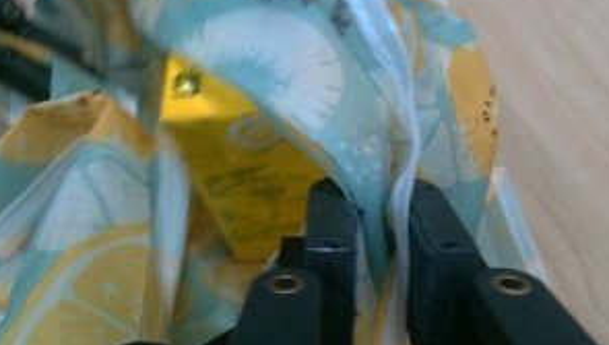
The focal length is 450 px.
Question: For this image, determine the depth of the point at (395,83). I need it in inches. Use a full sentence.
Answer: The range from the camera to the point at (395,83) is 3.7 in.

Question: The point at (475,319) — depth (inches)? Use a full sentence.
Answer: Seen from the camera, the point at (475,319) lies at a depth of 2.5 in.

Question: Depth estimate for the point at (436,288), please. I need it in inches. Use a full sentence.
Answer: In camera coordinates, the point at (436,288) has a depth of 2.9 in.

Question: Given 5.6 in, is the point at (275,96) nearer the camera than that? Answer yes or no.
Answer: Yes.

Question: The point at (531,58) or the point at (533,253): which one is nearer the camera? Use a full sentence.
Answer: In this photo, of the point at (531,58) and the point at (533,253), the one closer to the camera is the point at (533,253).

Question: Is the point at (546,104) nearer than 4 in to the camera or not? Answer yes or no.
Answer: No.

